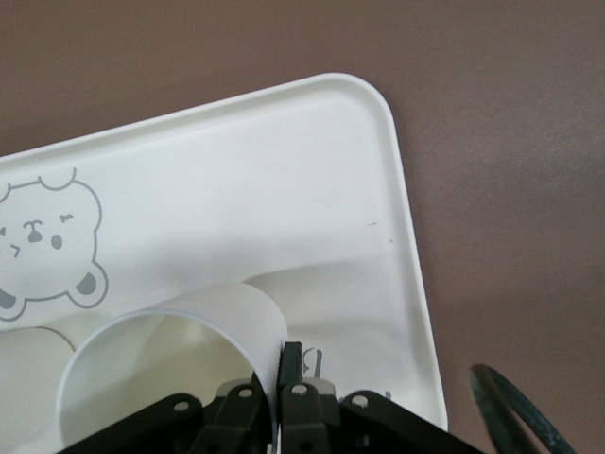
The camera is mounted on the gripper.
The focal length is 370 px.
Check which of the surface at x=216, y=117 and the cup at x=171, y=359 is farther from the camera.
the surface at x=216, y=117
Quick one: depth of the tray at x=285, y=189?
approximately 0.211 m
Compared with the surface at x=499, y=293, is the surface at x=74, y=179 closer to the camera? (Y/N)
N
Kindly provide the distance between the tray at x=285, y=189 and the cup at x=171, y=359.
approximately 0.108 m
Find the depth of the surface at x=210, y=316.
approximately 0.127 m
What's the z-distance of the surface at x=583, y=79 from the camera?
approximately 0.187 m
